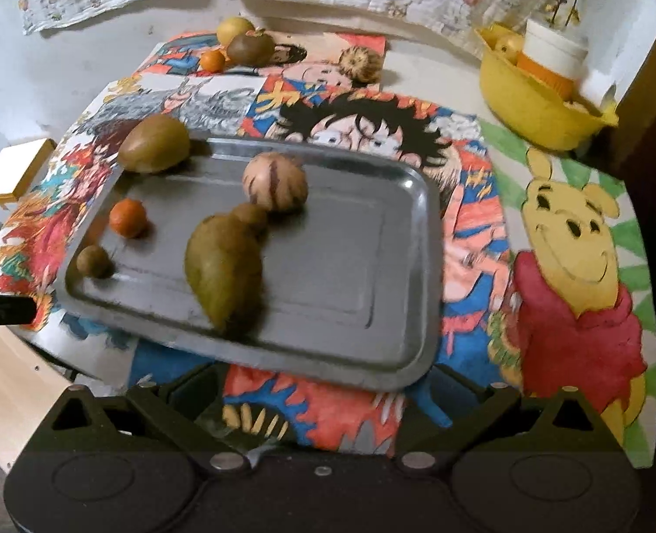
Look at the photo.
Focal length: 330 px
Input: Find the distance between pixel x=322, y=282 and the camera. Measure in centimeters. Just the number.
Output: 23.7
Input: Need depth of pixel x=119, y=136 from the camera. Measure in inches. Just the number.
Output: 11.9
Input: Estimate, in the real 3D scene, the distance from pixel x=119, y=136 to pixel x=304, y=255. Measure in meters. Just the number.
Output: 0.271
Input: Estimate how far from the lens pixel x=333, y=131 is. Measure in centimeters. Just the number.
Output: 31.9
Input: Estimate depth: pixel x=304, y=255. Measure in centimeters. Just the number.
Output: 24.7
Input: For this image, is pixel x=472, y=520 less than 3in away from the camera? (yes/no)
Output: Yes.
